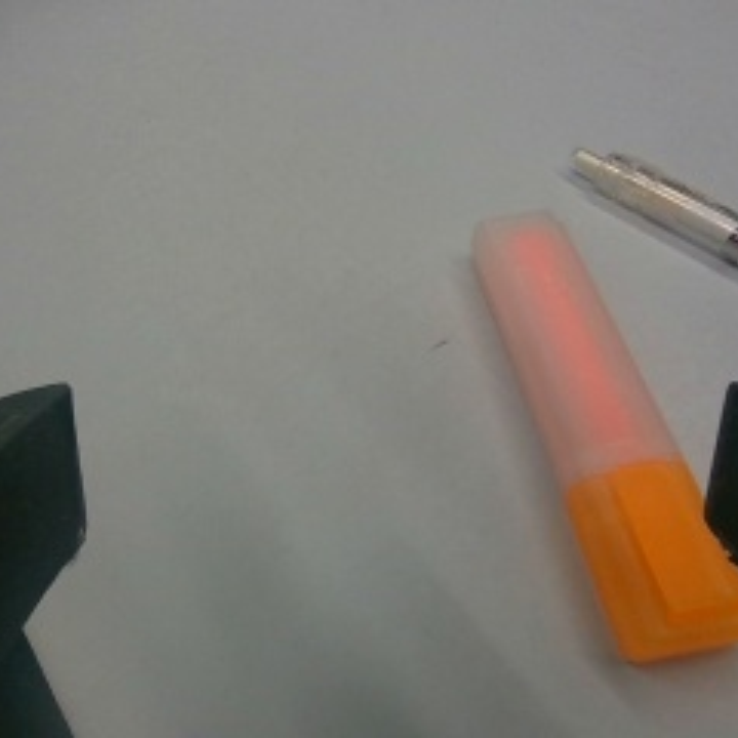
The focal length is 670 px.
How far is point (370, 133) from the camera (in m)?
0.23
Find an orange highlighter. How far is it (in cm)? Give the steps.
Location: (604, 441)
Edge pixels: (486, 226), (699, 653)
Size in pixels = sqrt((699 - 486)^2 + (653 - 226)^2) = 477 px
Actual size ≈ 11.5 cm
Depth = focal length * actual size / size in pixels = 670 * 11.5 / 477 = 16.2 cm
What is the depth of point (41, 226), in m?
0.22
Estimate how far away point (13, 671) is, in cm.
13.9
